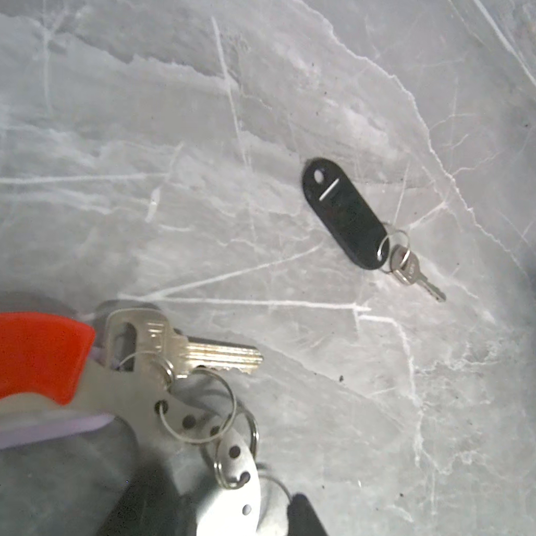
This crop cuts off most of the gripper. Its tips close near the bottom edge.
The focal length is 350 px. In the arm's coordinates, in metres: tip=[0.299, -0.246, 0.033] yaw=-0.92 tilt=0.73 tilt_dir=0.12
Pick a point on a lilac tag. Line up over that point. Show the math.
Lilac tag: pixel (23, 438)
Where the gripper would land: (216, 496)
Gap right in the image: about -0.053 m
Gap up in the image: about 0.021 m
Image right, in the arm's axes = (cos(yaw), sin(yaw)) = (cos(-0.92), sin(-0.92)) = (0.606, -0.796)
Image up, in the arm's axes = (-sin(yaw), cos(yaw)) = (0.796, 0.606)
Move = gap right * image right + gap up * image up = -0.053 * (0.606, -0.796) + 0.021 * (0.796, 0.606) = (-0.015, 0.055) m
New position = tip + move = (0.299, -0.246) + (-0.015, 0.055) = (0.284, -0.191) m
Distance to move = sqrt((-0.015)^2 + 0.055^2) = 0.057 m
Lined up already (within 0.02 m)? 0.057 >= 0.02, so no
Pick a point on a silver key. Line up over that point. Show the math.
Silver key: pixel (186, 346)
Where the gripper would land: (216, 496)
Gap right in the image: about -0.010 m
Gap up in the image: about 0.044 m
Image right, in the arm's axes = (cos(yaw), sin(yaw)) = (cos(-0.92), sin(-0.92)) = (0.606, -0.796)
Image up, in the arm's axes = (-sin(yaw), cos(yaw)) = (0.796, 0.606)
Move = gap right * image right + gap up * image up = -0.010 * (0.606, -0.796) + 0.044 * (0.796, 0.606) = (0.029, 0.035) m
New position = tip + move = (0.299, -0.246) + (0.029, 0.035) = (0.328, -0.211) m
Distance to move = sqrt(0.029^2 + 0.035^2) = 0.045 m
Lined up already (within 0.02 m)? 0.045 >= 0.02, so no
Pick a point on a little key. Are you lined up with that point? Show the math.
Little key: pixel (413, 273)
Where the gripper would land: (216, 496)
Gap right in the image: about 0.092 m
Gap up in the image: about 0.077 m
Image right, in the arm's axes = (cos(yaw), sin(yaw)) = (cos(-0.92), sin(-0.92)) = (0.606, -0.796)
Image up, in the arm's axes = (-sin(yaw), cos(yaw)) = (0.796, 0.606)
Move = gap right * image right + gap up * image up = 0.092 * (0.606, -0.796) + 0.077 * (0.796, 0.606) = (0.117, -0.027) m
New position = tip + move = (0.299, -0.246) + (0.117, -0.027) = (0.416, -0.273) m
Distance to move = sqrt(0.117^2 + (-0.027)^2) = 0.120 m
Lined up (within 0.02 m)? 0.120 >= 0.02, so no
